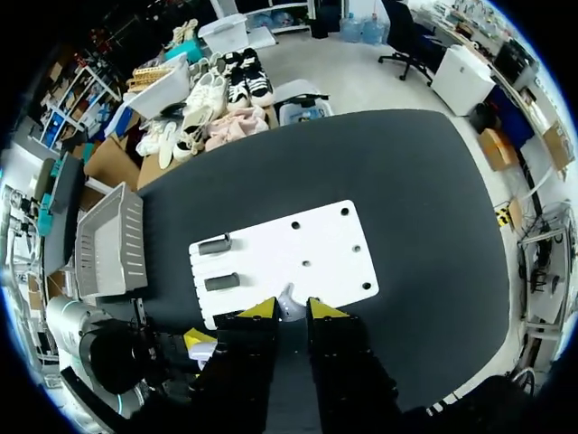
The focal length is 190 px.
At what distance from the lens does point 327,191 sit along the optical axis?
314 millimetres

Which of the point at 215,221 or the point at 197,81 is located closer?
the point at 215,221

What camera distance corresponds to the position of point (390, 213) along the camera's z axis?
295 mm

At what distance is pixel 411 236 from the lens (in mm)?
282

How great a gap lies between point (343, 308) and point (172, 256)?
0.333 meters

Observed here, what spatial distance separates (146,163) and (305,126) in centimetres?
83.4

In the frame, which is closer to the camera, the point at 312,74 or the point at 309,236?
the point at 309,236

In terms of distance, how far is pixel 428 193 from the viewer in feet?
0.963

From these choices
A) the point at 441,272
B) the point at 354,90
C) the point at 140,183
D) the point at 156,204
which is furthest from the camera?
the point at 354,90

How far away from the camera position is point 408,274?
0.270 metres

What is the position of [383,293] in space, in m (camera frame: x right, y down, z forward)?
(0.145, 0.107, 0.270)

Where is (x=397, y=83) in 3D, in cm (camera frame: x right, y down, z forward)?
(104.0, -142.6, 127.6)

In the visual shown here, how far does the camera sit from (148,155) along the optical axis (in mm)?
712

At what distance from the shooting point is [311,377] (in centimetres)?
25.2

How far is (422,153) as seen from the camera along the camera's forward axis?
311 millimetres

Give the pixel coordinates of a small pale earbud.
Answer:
(286, 302)

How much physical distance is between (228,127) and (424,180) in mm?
615

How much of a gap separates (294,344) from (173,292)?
25.0 centimetres
